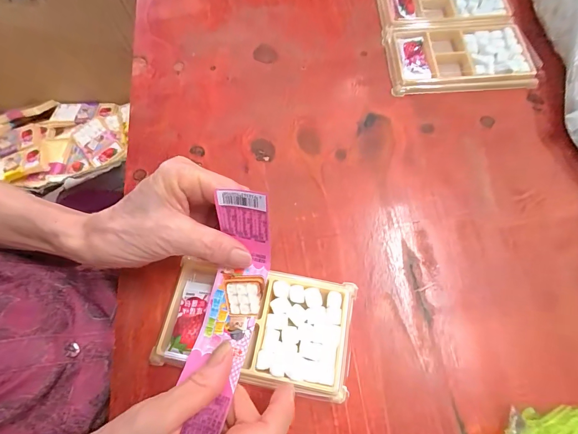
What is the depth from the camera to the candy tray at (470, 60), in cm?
31.7
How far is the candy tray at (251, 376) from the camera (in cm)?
22.4
